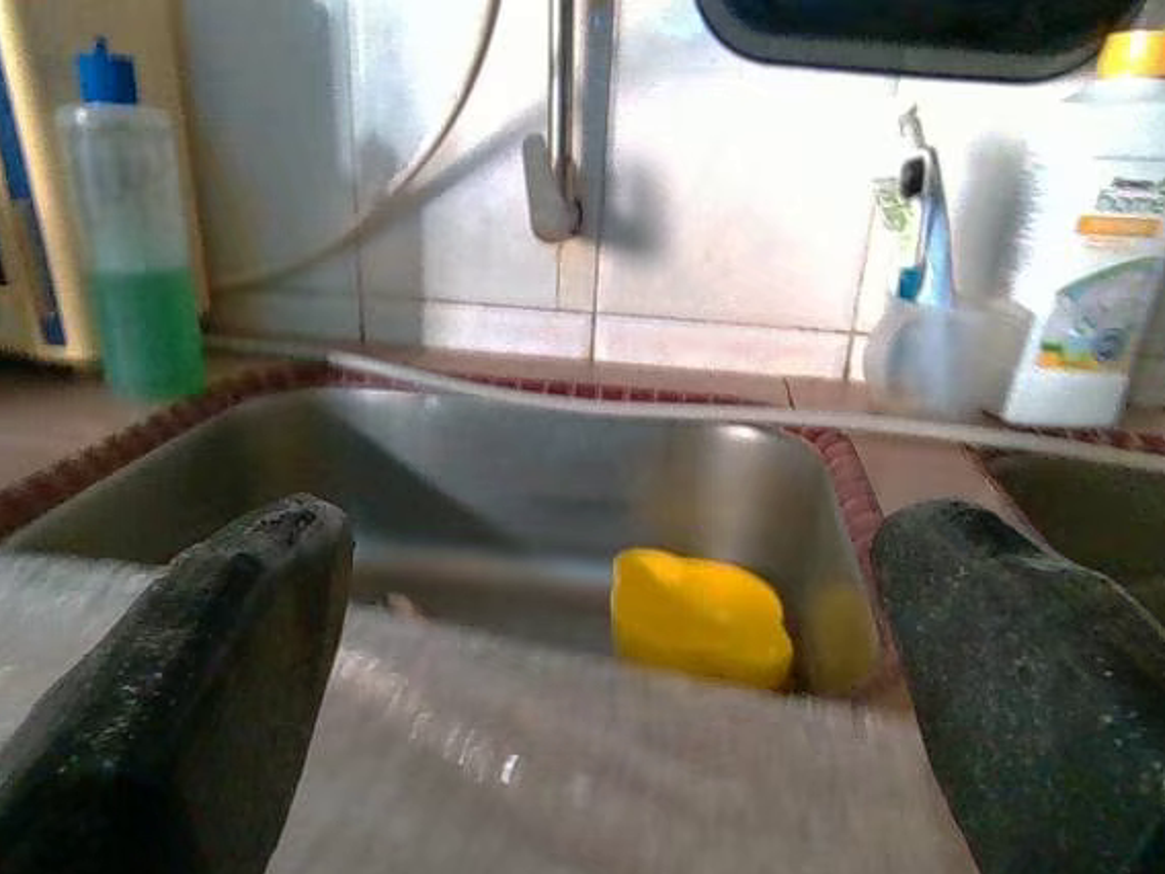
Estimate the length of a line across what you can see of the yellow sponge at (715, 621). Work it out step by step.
Actual size: about 11.2 cm
Edges: (610, 601), (789, 635)
Size in pixels = sqrt((789 - 610)^2 + (635 - 601)^2) = 182 px
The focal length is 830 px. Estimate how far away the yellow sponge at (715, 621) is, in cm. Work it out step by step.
Depth = focal length * actual size / size in pixels = 830 * 11.2 / 182 = 51.1 cm
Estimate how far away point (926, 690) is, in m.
0.089
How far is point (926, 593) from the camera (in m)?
0.090
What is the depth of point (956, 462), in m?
0.473
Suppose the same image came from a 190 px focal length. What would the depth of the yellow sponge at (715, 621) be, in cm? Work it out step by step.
Depth = focal length * actual size / size in pixels = 190 * 11.2 / 182 = 11.7 cm
